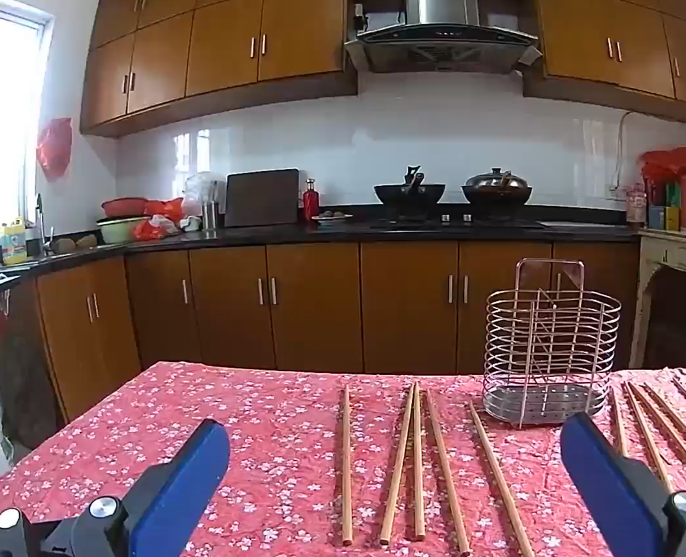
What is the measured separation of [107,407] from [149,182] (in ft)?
7.177

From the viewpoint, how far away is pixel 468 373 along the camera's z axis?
1544 mm

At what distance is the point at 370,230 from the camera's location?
152.3cm

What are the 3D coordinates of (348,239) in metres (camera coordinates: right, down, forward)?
(0.019, -0.150, 1.524)

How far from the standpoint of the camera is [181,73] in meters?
1.732

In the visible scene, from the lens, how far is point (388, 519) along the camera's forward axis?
0.251 meters

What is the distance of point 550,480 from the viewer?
10.80 inches

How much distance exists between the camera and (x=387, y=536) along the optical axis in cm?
23.4

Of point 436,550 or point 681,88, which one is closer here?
point 436,550

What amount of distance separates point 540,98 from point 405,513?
6.998 ft

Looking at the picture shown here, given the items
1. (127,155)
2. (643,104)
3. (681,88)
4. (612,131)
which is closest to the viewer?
(681,88)

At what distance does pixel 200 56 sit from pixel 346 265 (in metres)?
1.314

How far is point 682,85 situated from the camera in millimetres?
1287

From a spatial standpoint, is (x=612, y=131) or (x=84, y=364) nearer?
(x=84, y=364)

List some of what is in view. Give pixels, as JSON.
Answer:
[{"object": "copper wire utensil holder", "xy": [552, 357]}]

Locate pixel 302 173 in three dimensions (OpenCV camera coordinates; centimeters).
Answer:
(-22.2, -56.0, 208.2)

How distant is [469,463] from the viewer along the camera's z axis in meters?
0.320

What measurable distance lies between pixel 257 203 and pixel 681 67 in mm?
2381
